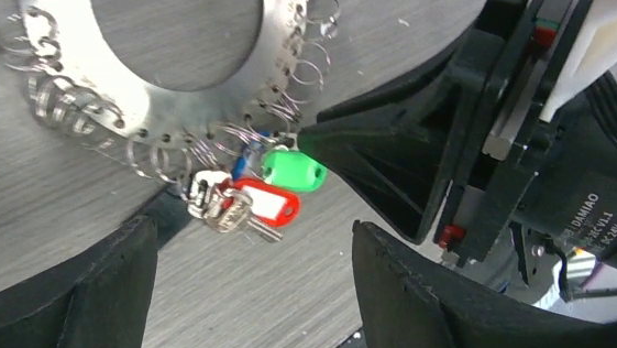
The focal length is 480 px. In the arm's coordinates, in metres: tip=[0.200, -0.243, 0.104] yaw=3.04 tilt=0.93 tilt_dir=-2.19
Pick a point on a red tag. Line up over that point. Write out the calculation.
Red tag: at (271, 202)
Spot straight below the gripper: (148, 192)
Offset right in the picture ≈ 0.065 m
Offset up in the picture ≈ -0.009 m
Picture right, in the arm's axes = (cos(yaw), sin(yaw)) = (cos(3.04), sin(3.04)) = (-0.995, 0.101)
Picture up, in the arm's axes = (-sin(yaw), cos(yaw)) = (-0.101, -0.995)
Move = offset right × picture right + offset up × picture up = 0.065 × (-0.995, 0.101) + (-0.009) × (-0.101, -0.995) = (-0.064, 0.016) m
Goal = tip + move = (0.200, -0.243) + (-0.064, 0.016) = (0.136, -0.227) m
Length of the move = √((-0.064)² + 0.016²) = 0.066 m
Lined up before the move (within 0.02 m)? 0.066 ≥ 0.02, so no
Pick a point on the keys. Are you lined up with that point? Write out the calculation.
Keys: at (229, 202)
Spot straight below the gripper: (148, 192)
Offset right in the picture ≈ 0.042 m
Offset up in the picture ≈ -0.008 m
Picture right, in the arm's axes = (cos(yaw), sin(yaw)) = (cos(3.04), sin(3.04)) = (-0.995, 0.101)
Picture up, in the arm's axes = (-sin(yaw), cos(yaw)) = (-0.101, -0.995)
Move = offset right × picture right + offset up × picture up = 0.042 × (-0.995, 0.101) + (-0.008) × (-0.101, -0.995) = (-0.041, 0.012) m
Goal = tip + move = (0.200, -0.243) + (-0.041, 0.012) = (0.159, -0.231) m
Length of the move = √((-0.041)² + 0.012²) = 0.043 m
Lined up (within 0.02 m)? 0.043 ≥ 0.02, so no
